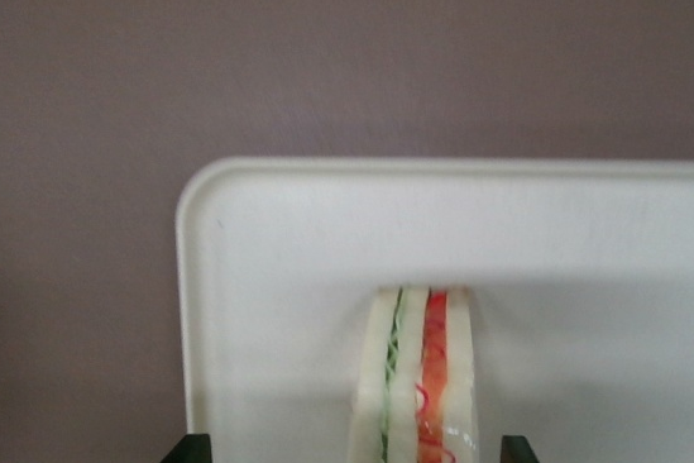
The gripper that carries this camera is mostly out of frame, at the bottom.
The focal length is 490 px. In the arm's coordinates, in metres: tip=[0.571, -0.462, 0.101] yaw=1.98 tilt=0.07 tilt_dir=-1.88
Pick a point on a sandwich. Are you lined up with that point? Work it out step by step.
Sandwich: pixel (412, 430)
Going straight down, the gripper lands at: (367, 418)
Error right in the image ~ 0.018 m
Error up in the image ~ -0.004 m
Image right, in the arm's axes = (cos(yaw), sin(yaw)) = (cos(1.98), sin(1.98)) = (-0.398, 0.917)
Image up, in the arm's axes = (-sin(yaw), cos(yaw)) = (-0.917, -0.398)
Move = error right * image right + error up * image up = 0.018 * (-0.398, 0.917) + (-0.004) * (-0.917, -0.398) = (-0.003, 0.018) m
Goal = tip + move = (0.571, -0.462) + (-0.003, 0.018) = (0.568, -0.444) m
Distance to move = sqrt((-0.003)**2 + 0.018**2) = 0.018 m
Lined up (within 0.02 m)? 0.018 < 0.02, so yes
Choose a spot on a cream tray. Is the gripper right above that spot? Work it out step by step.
Cream tray: pixel (273, 291)
Going straight down, the gripper lands at: (367, 418)
Error right in the image ~ -0.056 m
Error up in the image ~ 0.039 m
Image right, in the arm's axes = (cos(yaw), sin(yaw)) = (cos(1.98), sin(1.98)) = (-0.398, 0.917)
Image up, in the arm's axes = (-sin(yaw), cos(yaw)) = (-0.917, -0.398)
Move = error right * image right + error up * image up = -0.056 * (-0.398, 0.917) + 0.039 * (-0.917, -0.398) = (-0.013, -0.067) m
Goal = tip + move = (0.571, -0.462) + (-0.013, -0.067) = (0.558, -0.529) m
Distance to move = sqrt((-0.013)**2 + (-0.067)**2) = 0.068 m
Lined up (within 0.02 m)? 0.068 >= 0.02, so no
